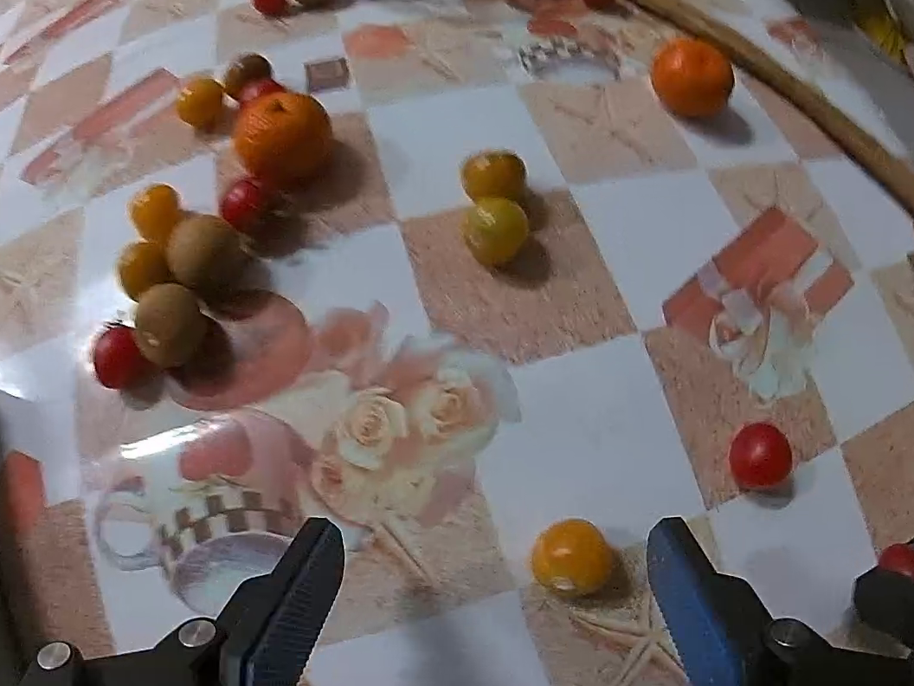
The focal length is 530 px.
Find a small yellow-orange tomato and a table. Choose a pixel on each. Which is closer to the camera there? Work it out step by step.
Small yellow-orange tomato: at (571, 557), depth ≈ 13.6 cm
Table: at (578, 349), depth ≈ 17.1 cm
Depths: 13.6 < 17.1
Closer to the camera: small yellow-orange tomato
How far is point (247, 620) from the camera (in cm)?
7.6
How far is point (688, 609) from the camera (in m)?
0.089
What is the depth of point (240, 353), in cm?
15.8
